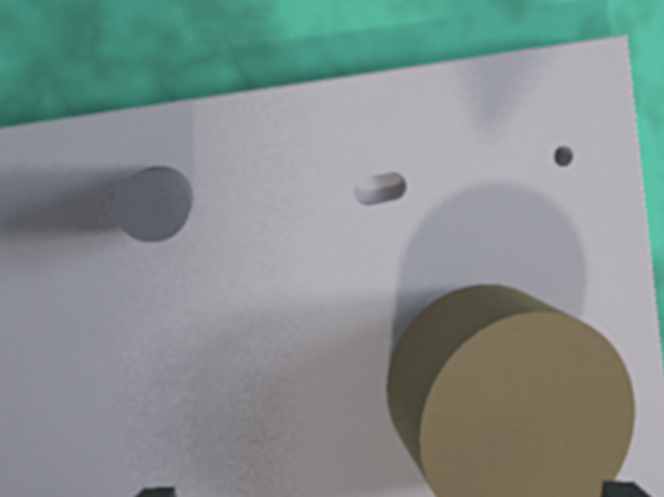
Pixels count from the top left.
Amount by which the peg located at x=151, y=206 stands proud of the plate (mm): 18
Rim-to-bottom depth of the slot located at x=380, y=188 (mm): 3
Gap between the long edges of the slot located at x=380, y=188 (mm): 6
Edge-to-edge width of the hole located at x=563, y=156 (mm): 5
